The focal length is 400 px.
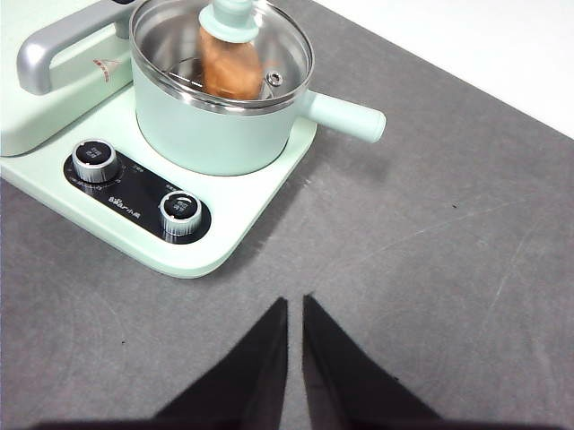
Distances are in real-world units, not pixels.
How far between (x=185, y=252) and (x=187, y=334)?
75 millimetres

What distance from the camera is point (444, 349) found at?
0.407 metres

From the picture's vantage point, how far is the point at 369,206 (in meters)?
0.486

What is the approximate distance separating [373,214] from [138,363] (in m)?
0.294

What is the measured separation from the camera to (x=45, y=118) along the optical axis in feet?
1.106

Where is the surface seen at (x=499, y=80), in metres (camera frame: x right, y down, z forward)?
(0.343, -0.224, 0.680)

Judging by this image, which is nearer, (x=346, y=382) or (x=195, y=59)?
(x=346, y=382)

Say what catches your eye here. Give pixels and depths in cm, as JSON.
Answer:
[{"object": "orange-brown potato", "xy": [229, 73], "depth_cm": 35.1}, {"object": "small steamer", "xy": [216, 125], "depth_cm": 32.6}]

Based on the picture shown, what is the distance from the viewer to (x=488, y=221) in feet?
1.717

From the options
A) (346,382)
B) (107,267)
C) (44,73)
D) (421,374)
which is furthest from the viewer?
(421,374)

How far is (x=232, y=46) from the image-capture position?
0.345m

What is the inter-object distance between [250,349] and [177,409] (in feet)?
0.073

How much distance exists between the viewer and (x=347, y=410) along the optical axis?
0.224 feet

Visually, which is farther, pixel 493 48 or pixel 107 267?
pixel 493 48

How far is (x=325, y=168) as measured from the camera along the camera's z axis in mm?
502

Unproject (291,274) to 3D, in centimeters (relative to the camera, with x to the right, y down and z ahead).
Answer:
(-0.3, 6.2, 40.9)

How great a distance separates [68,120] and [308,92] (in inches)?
8.54

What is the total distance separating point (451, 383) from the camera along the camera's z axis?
1.278 feet
